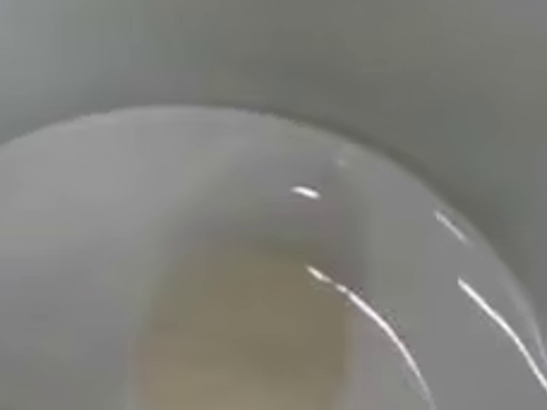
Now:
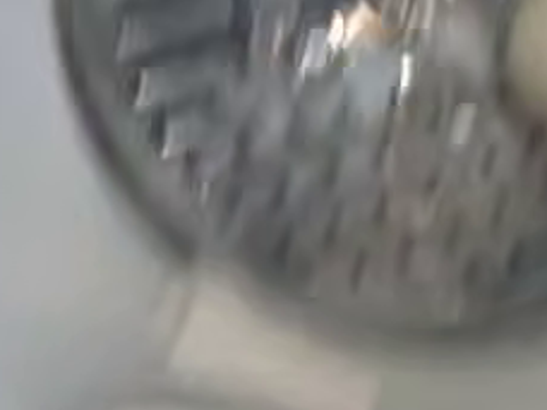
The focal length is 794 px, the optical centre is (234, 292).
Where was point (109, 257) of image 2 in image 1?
out of view
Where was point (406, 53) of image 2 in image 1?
out of view
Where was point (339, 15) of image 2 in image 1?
out of view
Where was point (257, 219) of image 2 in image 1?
out of view
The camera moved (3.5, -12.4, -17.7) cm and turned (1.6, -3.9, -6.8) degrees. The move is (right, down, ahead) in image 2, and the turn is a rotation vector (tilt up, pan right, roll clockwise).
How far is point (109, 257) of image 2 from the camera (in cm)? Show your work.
Same point in image 1: out of view, so can't triangulate
Depth by eye: about 47.5 cm
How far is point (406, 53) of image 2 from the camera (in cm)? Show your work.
Same point in image 1: out of view, so can't triangulate
Depth by eye: about 34.6 cm
